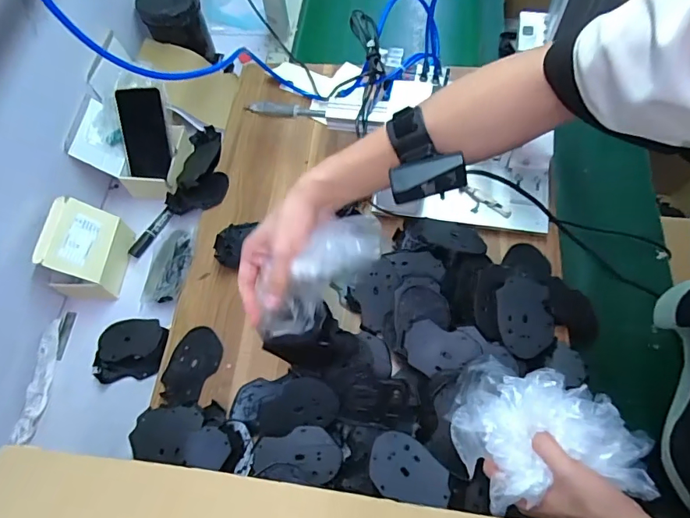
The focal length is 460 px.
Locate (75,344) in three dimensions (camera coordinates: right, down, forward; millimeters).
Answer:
(-432, 137, 736)

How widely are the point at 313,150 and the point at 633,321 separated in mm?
574

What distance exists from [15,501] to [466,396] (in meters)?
0.440

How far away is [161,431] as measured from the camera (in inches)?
24.02

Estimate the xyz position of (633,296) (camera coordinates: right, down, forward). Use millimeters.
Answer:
(437, 57, 698)

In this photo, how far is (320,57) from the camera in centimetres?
134.5

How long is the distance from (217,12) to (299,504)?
102.9 centimetres

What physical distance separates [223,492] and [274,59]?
2.883ft

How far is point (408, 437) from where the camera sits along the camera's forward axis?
1.901ft

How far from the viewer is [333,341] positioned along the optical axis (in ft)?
2.081

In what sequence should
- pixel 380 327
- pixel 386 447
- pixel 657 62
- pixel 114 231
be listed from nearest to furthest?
pixel 657 62 < pixel 386 447 < pixel 380 327 < pixel 114 231

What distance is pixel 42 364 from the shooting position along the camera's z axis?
2.351 ft

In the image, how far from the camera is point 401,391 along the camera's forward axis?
611 millimetres

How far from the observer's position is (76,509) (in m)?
0.310

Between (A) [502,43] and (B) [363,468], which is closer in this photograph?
(B) [363,468]

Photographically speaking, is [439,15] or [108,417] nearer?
[108,417]

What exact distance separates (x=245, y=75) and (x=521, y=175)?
0.573 meters

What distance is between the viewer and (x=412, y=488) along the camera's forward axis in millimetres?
545

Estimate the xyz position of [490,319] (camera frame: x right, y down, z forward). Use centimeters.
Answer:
(20.1, 8.4, 63.8)

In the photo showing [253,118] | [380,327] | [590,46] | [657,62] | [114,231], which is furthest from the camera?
[253,118]

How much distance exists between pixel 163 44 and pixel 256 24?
0.219 m

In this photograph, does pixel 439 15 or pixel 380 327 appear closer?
pixel 380 327

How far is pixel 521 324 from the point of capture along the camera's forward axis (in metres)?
0.629
